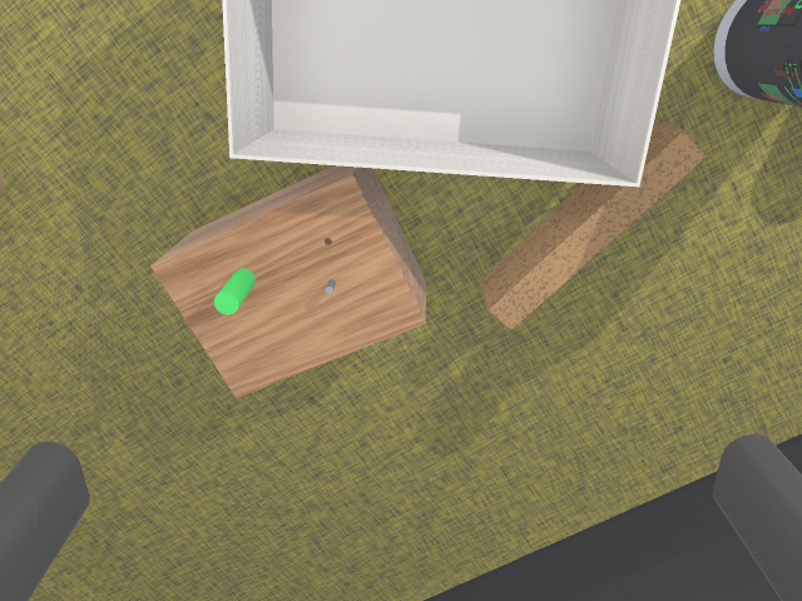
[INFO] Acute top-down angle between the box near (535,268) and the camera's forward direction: 38°
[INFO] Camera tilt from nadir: 23°
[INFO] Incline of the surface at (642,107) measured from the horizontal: 90°
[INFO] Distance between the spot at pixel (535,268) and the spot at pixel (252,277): 17.2 centimetres
